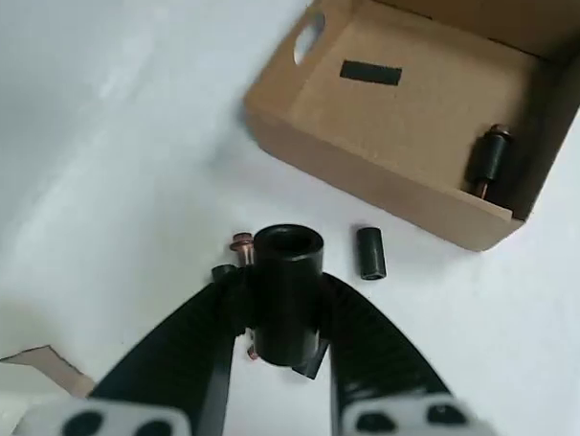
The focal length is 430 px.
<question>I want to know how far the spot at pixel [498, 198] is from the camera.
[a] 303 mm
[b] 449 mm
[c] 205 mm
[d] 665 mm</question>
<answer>a</answer>
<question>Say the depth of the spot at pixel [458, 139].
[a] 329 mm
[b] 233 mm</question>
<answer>a</answer>
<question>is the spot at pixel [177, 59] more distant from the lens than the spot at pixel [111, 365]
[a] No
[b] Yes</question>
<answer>b</answer>
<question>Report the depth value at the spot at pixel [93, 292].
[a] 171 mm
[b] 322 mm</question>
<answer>b</answer>
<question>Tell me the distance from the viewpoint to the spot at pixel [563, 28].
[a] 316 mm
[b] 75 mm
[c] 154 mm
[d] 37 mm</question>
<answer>a</answer>
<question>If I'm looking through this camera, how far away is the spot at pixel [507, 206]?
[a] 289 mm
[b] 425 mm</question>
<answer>a</answer>
